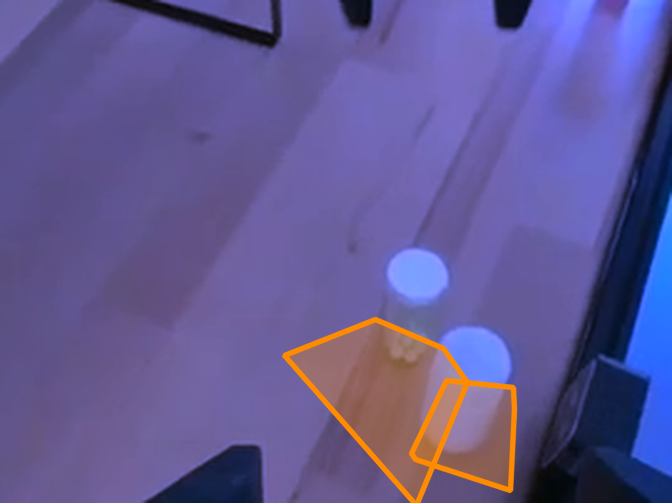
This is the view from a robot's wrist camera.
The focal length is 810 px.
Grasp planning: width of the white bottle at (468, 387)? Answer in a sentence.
It measures about 31 mm.

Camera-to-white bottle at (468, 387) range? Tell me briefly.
Around 327 mm.

